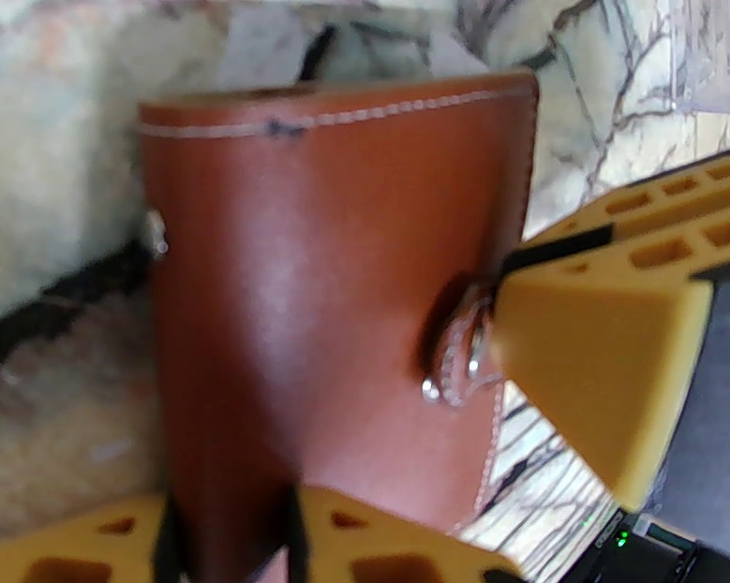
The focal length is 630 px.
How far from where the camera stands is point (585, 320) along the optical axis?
0.085 metres

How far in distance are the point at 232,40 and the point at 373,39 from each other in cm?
2.7

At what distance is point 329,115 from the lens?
0.070 metres

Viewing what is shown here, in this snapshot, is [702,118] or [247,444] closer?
[247,444]

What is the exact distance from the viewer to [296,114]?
0.216 ft

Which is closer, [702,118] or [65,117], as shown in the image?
[65,117]

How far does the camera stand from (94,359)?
7.5 centimetres

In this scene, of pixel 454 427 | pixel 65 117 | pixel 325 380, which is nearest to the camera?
pixel 65 117

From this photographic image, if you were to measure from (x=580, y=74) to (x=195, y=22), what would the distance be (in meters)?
0.118

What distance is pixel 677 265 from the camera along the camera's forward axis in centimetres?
7.8

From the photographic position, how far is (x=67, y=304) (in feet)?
0.230

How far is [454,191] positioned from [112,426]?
6.0 cm

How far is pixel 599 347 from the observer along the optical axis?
0.084m

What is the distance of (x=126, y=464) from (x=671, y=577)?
1.353ft

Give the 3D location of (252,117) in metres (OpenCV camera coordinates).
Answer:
(-0.011, -0.018, 0.062)

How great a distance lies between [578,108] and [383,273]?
0.329ft

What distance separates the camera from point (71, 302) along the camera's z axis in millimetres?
71

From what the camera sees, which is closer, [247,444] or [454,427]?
[247,444]

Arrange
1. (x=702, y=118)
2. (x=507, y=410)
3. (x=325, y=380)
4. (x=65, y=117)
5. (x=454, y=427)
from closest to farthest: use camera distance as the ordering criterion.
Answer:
(x=65, y=117) < (x=325, y=380) < (x=454, y=427) < (x=507, y=410) < (x=702, y=118)

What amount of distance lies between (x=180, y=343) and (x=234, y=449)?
0.017m

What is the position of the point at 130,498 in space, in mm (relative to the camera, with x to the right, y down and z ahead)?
(-33, 32, 84)

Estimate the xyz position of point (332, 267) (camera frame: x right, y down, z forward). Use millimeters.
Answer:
(-4, -3, 79)

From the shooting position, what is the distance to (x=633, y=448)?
0.262ft
